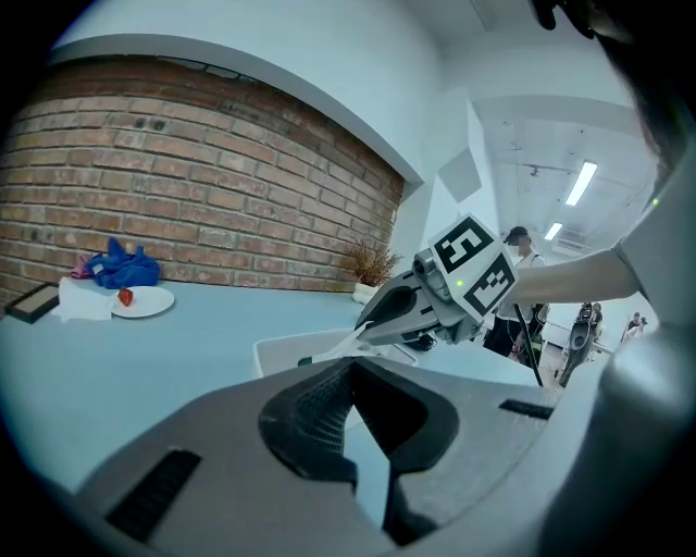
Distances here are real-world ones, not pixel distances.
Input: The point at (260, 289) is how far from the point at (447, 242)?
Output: 55.4 centimeters
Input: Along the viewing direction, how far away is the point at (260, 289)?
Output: 52.1 centimeters
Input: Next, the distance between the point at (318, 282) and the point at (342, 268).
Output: 13.3 centimeters
